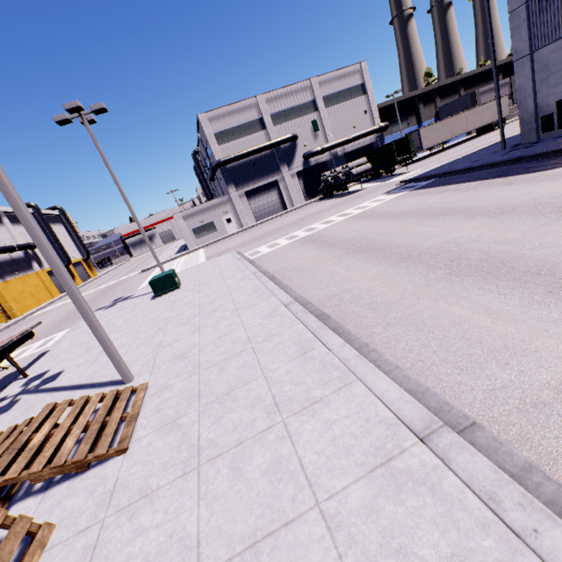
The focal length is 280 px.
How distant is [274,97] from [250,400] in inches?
1655

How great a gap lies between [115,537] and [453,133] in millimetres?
48715

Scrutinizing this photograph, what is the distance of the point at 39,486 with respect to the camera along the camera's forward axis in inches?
178

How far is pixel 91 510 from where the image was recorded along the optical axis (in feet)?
12.2

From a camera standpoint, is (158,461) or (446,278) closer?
(158,461)

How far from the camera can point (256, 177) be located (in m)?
38.8

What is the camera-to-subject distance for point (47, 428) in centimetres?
507

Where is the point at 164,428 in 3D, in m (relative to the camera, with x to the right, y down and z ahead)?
(-1.97, 2.49, 4.75)

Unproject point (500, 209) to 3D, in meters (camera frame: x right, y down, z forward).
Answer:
(7.38, -2.41, 9.46)

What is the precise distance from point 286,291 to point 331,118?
39087mm

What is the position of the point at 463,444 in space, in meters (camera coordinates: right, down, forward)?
(1.80, 1.62, 2.78)

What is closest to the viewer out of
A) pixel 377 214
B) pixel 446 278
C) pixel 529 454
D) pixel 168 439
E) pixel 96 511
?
pixel 529 454

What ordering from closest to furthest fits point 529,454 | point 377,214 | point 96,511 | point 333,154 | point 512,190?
point 529,454, point 96,511, point 512,190, point 377,214, point 333,154

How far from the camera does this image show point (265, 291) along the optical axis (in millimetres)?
9609

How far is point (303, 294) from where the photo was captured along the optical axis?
8.80 metres

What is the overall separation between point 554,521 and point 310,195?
138ft

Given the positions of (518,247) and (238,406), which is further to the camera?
(518,247)

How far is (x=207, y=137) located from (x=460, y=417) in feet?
131

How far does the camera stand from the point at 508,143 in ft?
69.7

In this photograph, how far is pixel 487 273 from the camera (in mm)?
6059

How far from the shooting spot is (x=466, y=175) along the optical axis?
17.2 metres

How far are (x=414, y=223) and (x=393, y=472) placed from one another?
10.8 meters

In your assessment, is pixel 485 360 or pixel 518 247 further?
pixel 518 247
